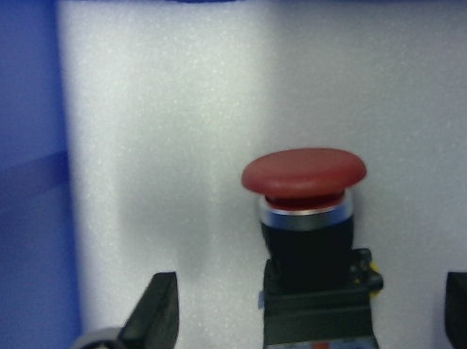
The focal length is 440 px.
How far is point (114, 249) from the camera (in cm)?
16.1
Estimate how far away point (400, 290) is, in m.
0.162
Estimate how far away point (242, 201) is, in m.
0.159
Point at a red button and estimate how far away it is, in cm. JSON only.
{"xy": [296, 174], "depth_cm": 12.5}
